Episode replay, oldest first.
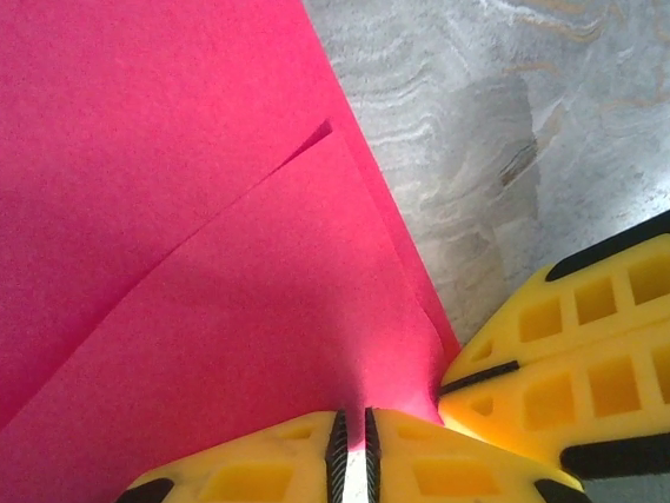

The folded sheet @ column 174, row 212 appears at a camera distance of 6.2 centimetres.
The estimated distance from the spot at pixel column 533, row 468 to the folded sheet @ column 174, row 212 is 6.1 centimetres.
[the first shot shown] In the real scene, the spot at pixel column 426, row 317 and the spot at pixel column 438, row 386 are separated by 2.1 centimetres, point to point.
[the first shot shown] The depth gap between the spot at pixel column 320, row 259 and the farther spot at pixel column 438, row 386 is 3.0 centimetres.
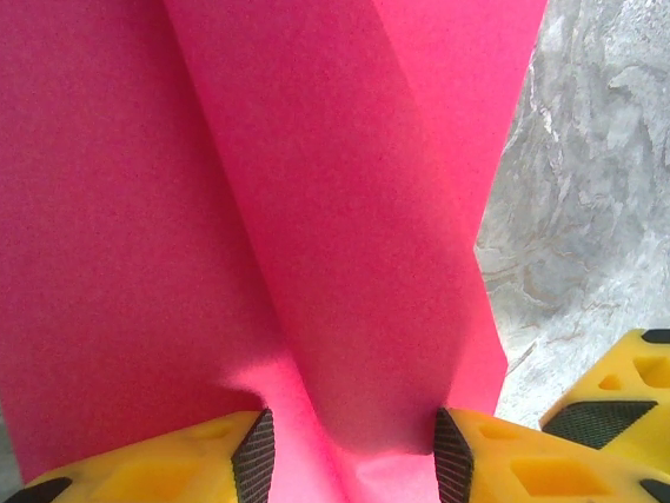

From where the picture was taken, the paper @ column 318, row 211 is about 7.3 centimetres away.
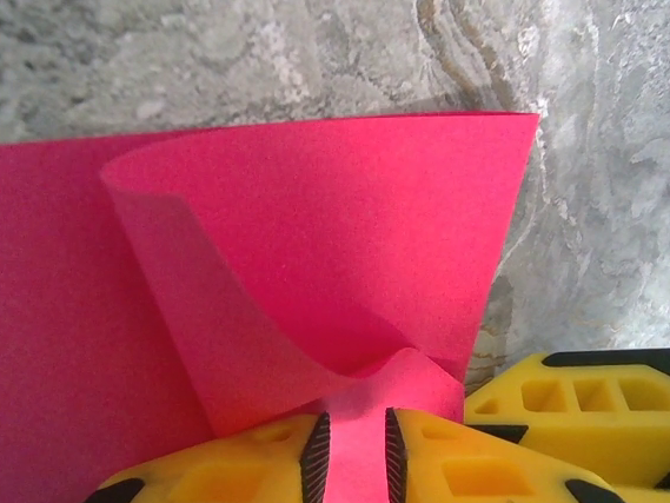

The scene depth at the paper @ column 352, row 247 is 7.5 centimetres.
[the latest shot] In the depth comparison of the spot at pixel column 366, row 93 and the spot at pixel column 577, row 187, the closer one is the spot at pixel column 366, row 93.
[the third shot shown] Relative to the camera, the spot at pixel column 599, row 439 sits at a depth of 10.6 centimetres.
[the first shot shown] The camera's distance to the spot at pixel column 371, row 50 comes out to 7.2 centimetres.
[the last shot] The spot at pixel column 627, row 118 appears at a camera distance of 12.1 centimetres.
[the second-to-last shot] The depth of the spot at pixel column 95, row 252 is 5.7 centimetres.
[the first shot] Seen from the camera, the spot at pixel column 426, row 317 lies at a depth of 9.7 centimetres.
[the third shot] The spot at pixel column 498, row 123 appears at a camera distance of 8.5 centimetres.
